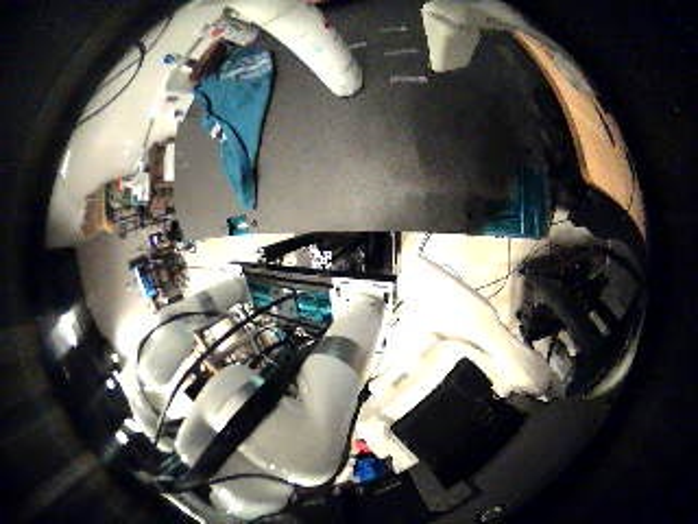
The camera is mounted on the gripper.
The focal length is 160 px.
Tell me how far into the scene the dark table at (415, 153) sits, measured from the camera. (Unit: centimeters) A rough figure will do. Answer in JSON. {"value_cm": 17}
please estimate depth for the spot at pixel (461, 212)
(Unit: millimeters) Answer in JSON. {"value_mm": 170}
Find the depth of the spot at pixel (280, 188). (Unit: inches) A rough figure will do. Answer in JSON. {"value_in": 10}
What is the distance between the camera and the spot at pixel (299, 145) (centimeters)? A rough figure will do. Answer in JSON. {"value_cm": 23}
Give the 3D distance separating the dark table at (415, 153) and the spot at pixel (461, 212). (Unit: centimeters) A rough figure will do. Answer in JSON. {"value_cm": 9}
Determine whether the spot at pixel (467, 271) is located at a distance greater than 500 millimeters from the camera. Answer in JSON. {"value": true}
